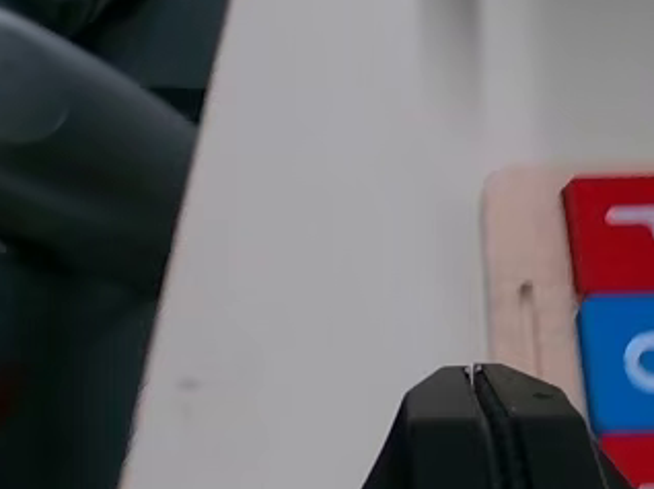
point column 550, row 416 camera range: 7 centimetres
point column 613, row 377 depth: 16 centimetres
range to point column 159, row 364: 19 centimetres
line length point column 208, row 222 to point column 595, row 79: 11 centimetres
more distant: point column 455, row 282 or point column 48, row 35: point column 48, row 35
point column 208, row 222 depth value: 21 centimetres
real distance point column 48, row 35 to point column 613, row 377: 35 centimetres
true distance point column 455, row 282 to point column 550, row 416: 12 centimetres
